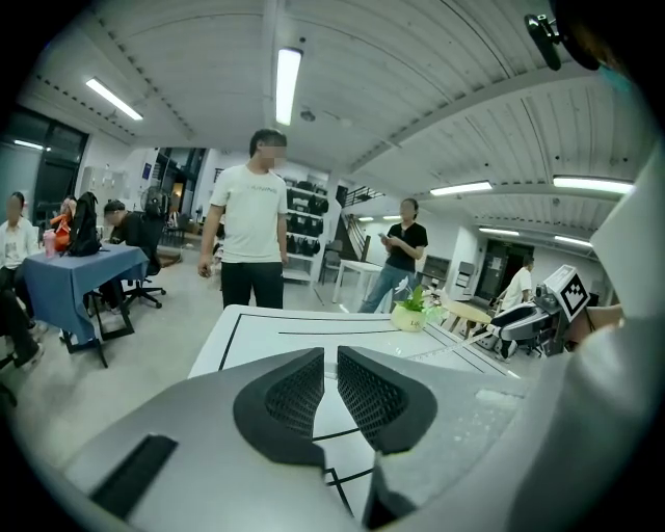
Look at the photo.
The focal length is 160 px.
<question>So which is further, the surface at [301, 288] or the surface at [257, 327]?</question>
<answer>The surface at [301, 288].</answer>
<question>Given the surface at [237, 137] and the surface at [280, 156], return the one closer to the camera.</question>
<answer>The surface at [280, 156].</answer>
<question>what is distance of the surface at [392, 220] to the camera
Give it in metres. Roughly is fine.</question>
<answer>About 5.2 meters.</answer>
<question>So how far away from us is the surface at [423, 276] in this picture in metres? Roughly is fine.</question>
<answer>About 4.8 meters.</answer>
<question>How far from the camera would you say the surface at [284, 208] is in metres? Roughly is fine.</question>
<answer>About 1.1 meters.</answer>
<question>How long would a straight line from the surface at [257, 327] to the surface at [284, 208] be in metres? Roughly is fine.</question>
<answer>About 0.9 meters.</answer>
